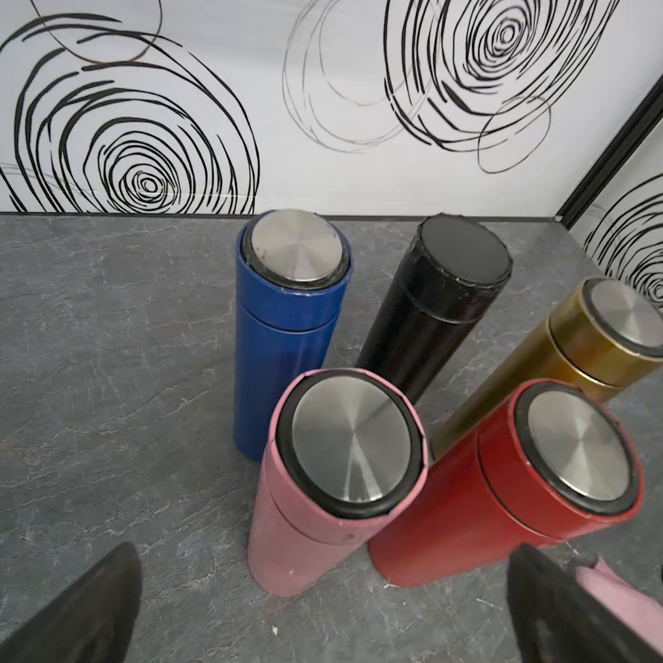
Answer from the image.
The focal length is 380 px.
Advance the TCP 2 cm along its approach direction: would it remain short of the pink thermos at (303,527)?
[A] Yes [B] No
A
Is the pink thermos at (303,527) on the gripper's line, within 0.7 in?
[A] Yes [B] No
B
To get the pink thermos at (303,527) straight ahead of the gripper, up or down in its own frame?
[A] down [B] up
A
